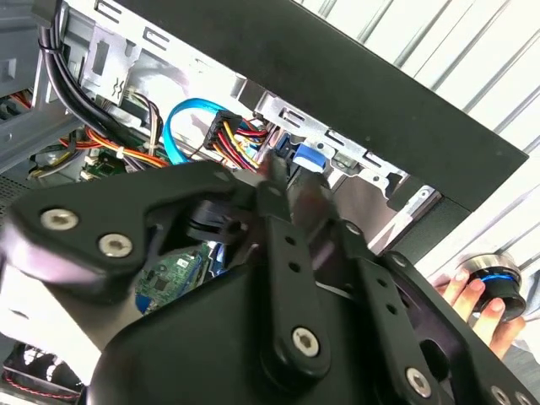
Relative to the camera, the spot at <391, 303> sits at a depth of 89 mm.
The distance between the lens and the spot at <109, 232> is 71 mm.
Looking through the camera, the spot at <211, 18> is about 135 mm away.
The image puts the spot at <461, 78> at a depth of 298 mm.
Checking the spot at <506, 337> against the spot at <129, 32>, the one with less depth is the spot at <129, 32>.
